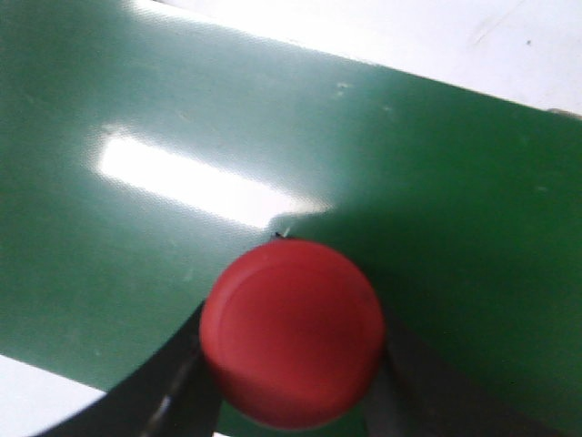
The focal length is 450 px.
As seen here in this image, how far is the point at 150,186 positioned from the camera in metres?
0.174

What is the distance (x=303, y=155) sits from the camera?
0.559 feet

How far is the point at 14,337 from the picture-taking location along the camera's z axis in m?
0.174

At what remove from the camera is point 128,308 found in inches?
6.77

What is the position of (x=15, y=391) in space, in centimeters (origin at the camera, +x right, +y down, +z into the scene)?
(-14.8, 10.0, 24.6)

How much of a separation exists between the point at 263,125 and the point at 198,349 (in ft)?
0.340

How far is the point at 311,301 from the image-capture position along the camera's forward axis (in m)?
0.086

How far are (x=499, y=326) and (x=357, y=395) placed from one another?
10.1cm

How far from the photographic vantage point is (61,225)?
175 mm

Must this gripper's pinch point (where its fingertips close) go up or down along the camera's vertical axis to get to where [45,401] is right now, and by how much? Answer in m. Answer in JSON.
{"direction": "down", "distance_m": 0.072}

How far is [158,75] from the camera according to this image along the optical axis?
6.89 inches

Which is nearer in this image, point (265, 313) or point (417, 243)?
point (265, 313)

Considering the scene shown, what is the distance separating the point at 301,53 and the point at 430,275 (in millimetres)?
96

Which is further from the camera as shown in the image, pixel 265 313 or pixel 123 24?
pixel 123 24

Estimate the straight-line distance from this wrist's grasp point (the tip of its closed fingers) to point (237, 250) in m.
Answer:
0.060

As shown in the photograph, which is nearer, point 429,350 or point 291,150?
point 429,350

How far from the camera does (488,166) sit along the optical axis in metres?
0.166

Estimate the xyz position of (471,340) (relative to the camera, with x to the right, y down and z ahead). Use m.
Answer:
(0.066, 0.048, 0.163)

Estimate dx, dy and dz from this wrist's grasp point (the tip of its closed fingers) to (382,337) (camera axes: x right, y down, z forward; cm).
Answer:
(1.5, -0.7, -2.9)

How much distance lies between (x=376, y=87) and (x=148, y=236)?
0.340ft

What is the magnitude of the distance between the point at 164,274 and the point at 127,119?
62 mm

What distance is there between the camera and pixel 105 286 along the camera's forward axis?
17.3 cm

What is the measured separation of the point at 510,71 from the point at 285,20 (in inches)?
4.83

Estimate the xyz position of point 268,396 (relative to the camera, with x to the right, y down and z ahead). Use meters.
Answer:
(-0.004, 0.034, 0.082)

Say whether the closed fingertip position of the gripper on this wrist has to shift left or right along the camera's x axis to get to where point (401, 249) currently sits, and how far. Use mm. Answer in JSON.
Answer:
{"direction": "right", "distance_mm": 39}
